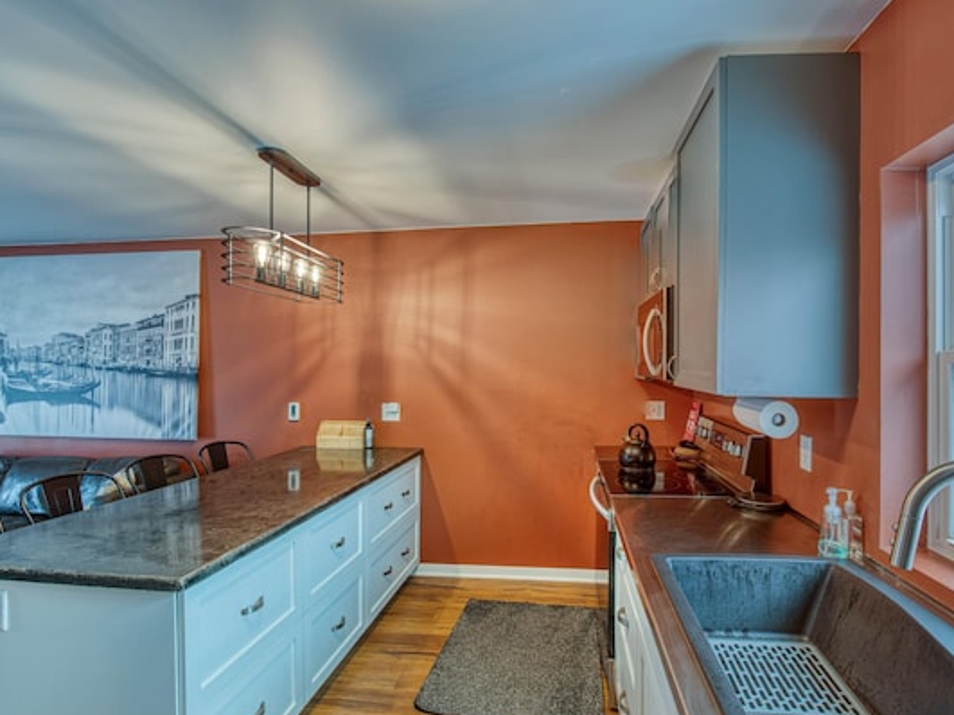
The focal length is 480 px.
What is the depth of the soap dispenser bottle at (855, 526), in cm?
129.8
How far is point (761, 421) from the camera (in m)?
1.576
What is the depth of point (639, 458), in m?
2.084
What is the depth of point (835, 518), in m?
1.302
